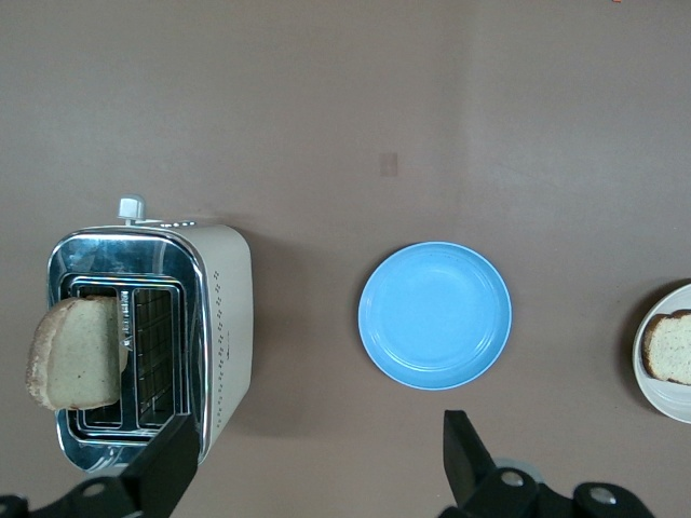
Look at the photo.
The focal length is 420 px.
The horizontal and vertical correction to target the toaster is 14.5 cm to the left and 3.0 cm up.
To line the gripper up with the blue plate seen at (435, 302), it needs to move 12.5 cm to the right.
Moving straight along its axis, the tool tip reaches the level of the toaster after 21.8 cm.
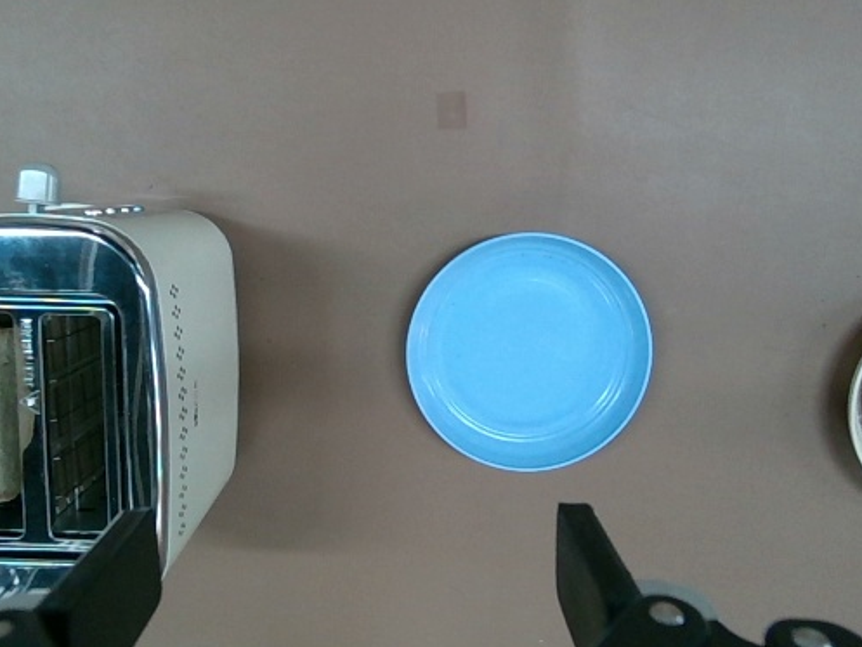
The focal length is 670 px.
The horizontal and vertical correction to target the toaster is 15.5 cm to the left and 2.5 cm up.
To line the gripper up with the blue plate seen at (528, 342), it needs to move 11.3 cm to the right.
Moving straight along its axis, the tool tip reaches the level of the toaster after 22.0 cm.
